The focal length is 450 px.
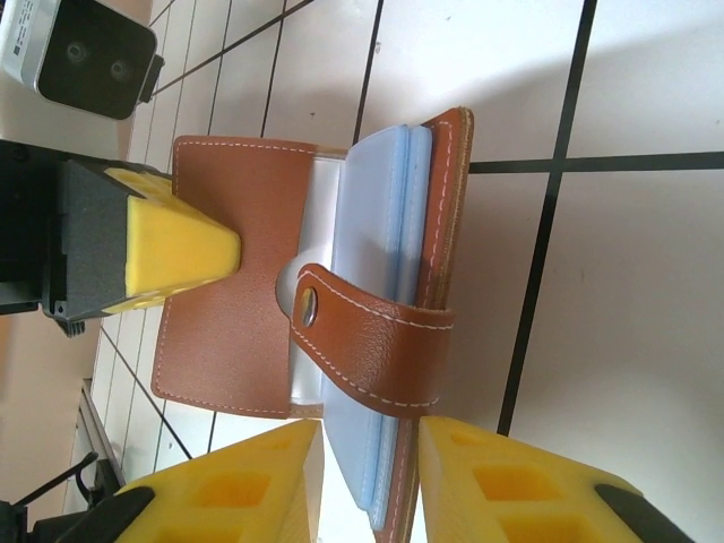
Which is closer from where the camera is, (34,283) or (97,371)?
(34,283)

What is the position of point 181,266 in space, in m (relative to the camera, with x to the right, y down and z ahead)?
(-0.062, -0.003, 0.154)

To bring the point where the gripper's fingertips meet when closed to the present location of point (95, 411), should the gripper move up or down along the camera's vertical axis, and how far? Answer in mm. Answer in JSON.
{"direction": "down", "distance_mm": 141}

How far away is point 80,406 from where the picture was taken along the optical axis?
65.6cm

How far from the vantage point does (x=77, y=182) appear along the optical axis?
0.515 ft

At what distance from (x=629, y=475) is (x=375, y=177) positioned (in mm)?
96

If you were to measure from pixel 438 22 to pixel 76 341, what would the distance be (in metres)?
0.672

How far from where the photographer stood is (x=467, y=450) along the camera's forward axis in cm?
7.4

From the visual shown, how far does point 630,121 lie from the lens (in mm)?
114

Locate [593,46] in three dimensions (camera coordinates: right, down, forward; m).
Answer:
(0.065, -0.064, 0.123)

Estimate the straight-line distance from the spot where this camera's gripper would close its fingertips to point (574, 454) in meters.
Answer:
0.059

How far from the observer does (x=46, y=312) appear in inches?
6.83

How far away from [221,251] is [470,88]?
0.105m

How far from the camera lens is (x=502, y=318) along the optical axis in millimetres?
136

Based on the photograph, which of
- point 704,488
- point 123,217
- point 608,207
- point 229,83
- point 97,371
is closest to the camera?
point 704,488

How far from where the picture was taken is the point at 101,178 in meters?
0.152

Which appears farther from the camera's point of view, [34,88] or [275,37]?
[275,37]

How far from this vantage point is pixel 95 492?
468mm

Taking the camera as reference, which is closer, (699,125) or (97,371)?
(699,125)

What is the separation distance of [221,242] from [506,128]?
0.104m

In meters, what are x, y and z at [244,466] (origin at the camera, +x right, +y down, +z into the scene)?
(-0.018, 0.030, 0.070)

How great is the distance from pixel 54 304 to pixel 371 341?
145 millimetres

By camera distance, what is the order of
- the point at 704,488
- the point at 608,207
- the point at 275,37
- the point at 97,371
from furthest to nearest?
1. the point at 97,371
2. the point at 275,37
3. the point at 608,207
4. the point at 704,488

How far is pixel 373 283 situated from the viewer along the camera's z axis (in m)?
0.111

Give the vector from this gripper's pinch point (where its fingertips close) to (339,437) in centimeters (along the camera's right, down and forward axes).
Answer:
(-0.8, 1.2, 3.6)

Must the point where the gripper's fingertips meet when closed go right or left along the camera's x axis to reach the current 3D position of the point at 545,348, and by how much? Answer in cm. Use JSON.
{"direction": "right", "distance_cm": 5.0}

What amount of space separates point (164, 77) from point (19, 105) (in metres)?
0.363
